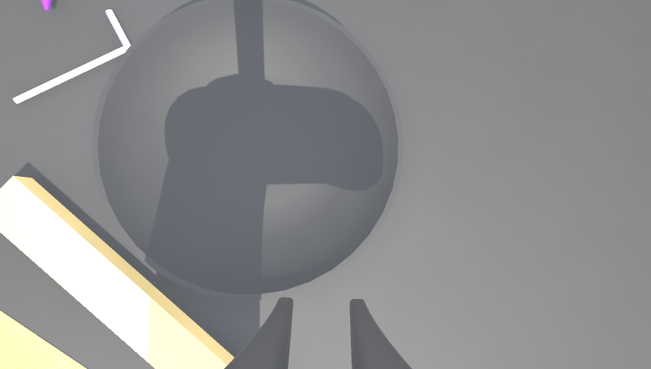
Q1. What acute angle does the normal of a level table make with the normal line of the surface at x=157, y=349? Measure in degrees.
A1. 0°

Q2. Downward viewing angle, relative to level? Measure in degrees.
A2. 84°

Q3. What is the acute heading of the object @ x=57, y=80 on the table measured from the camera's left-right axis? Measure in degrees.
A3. 28°

